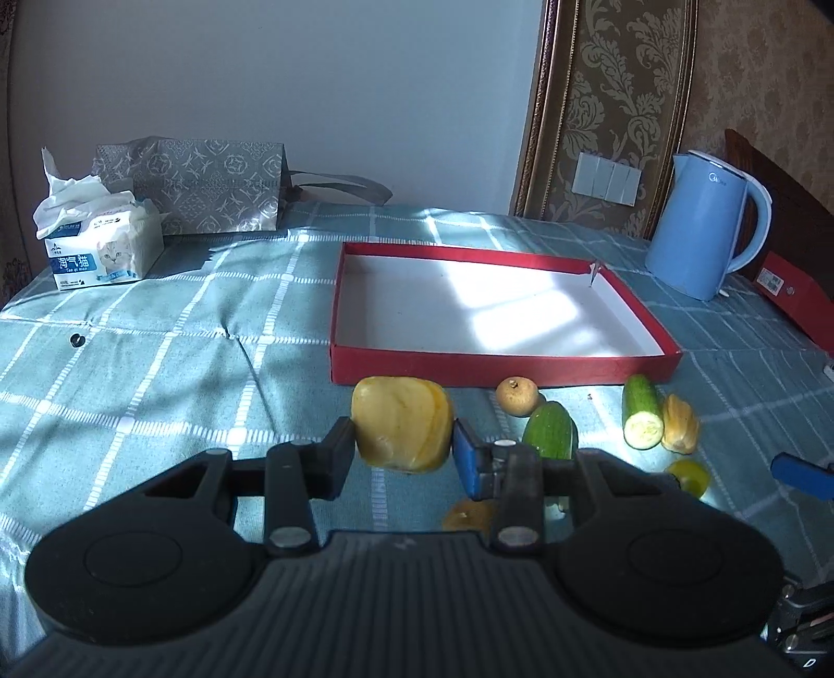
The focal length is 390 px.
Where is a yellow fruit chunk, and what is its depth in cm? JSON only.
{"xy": [402, 425], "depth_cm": 13.1}
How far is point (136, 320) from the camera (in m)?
0.299
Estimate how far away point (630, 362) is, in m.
0.283
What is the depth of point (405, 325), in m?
0.338
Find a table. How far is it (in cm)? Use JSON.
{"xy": [157, 365], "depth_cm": 26.1}
